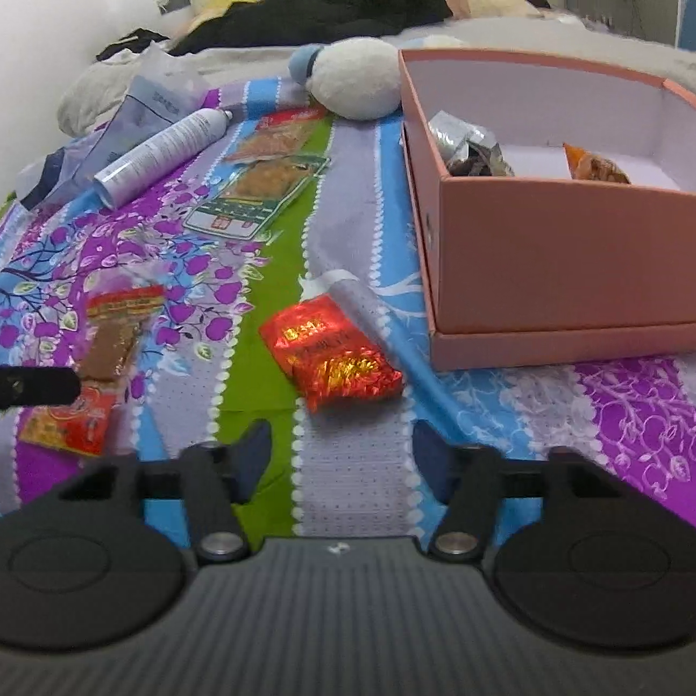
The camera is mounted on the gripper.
The red foil packet near (332, 362) is roughly 2 inches across.
In terms of distance to the camera, between the red foil packet near (332, 362) and the pink box the larger belongs to the red foil packet.
Looking at the bedspread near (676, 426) and the red-topped packet near (281, 134), what sits nearer the lens is the bedspread.
